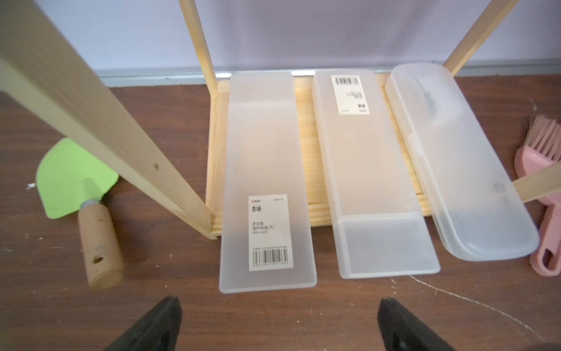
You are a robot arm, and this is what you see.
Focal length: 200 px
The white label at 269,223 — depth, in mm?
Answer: 157 millimetres
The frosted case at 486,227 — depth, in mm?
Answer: 172 millimetres
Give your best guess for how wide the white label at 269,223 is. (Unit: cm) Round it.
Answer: 3 centimetres
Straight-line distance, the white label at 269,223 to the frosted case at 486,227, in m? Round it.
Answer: 0.19 metres
